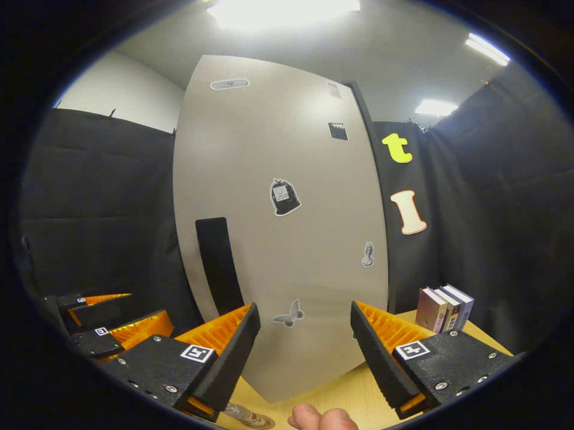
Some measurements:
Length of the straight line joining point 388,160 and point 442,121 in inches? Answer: The direct distance between point 388,160 and point 442,121 works out to 22.2 inches.
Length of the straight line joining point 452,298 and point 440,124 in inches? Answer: The direct distance between point 452,298 and point 440,124 works out to 49.8 inches.
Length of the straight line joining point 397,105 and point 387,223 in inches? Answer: The direct distance between point 397,105 and point 387,223 works out to 64.0 inches.
